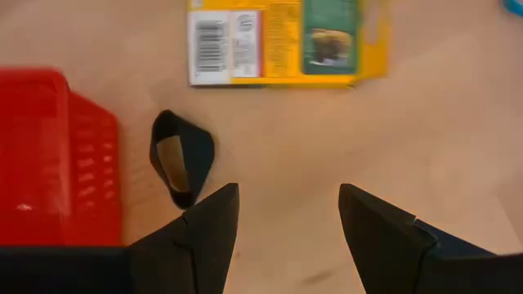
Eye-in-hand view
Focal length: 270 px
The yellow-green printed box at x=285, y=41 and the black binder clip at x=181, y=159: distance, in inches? roughly 3.7 inches
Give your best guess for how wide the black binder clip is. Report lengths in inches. roughly 1.5 inches
